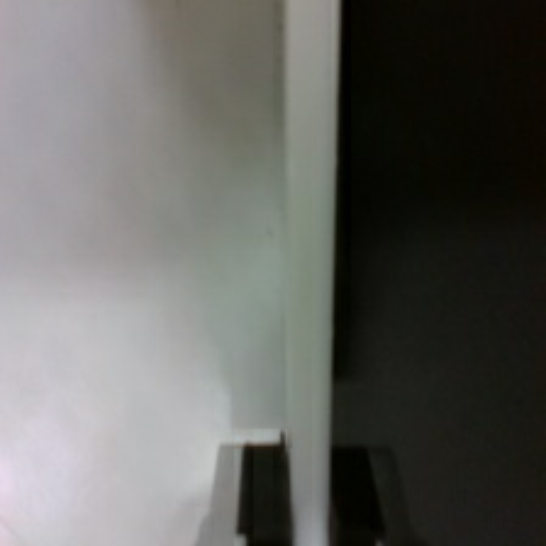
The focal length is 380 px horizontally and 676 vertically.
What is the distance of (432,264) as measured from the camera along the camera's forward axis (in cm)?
9.8

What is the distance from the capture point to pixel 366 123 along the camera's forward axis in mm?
90
